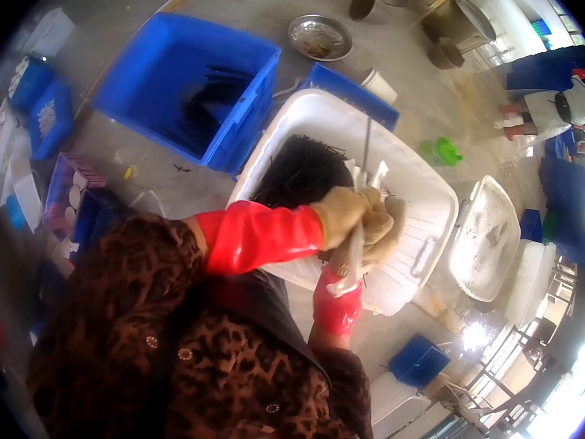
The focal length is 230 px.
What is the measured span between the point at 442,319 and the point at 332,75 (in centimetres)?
193.8

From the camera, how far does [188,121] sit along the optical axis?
719 millimetres

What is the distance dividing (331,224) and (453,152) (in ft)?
3.964

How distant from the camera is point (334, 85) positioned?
3.438 ft

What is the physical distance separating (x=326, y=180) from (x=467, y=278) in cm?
103.4

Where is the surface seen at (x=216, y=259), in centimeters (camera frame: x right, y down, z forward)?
(-9.9, 5.1, 27.8)

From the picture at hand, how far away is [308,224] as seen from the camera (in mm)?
310

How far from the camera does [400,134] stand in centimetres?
129.5

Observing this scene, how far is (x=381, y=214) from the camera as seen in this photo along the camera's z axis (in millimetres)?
330

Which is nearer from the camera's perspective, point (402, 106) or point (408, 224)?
point (408, 224)

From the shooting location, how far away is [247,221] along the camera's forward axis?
0.290 m

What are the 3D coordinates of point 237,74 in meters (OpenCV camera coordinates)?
(-0.192, -0.507, 0.648)

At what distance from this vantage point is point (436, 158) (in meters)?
1.193

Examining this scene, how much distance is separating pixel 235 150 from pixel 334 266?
600 mm

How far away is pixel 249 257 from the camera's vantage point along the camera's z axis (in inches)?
11.34

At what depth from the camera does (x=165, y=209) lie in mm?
1142

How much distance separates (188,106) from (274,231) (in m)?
0.707

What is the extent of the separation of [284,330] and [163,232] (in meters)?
0.205

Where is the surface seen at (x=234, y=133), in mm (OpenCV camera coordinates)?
(-195, -288, 696)
